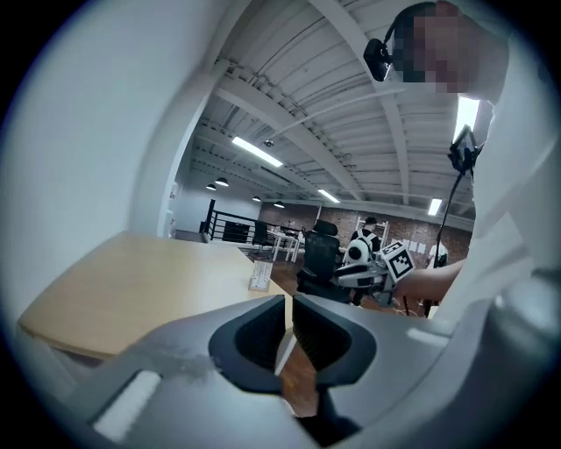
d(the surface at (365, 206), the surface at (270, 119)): 14.4 ft
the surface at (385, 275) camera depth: 0.9 ft
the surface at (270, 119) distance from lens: 5.8 ft
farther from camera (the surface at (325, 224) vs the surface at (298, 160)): the surface at (298, 160)
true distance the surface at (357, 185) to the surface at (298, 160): 7.0 ft
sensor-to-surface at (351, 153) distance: 8.8 ft
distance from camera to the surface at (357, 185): 13.2 ft
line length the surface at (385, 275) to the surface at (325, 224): 4.7 ft
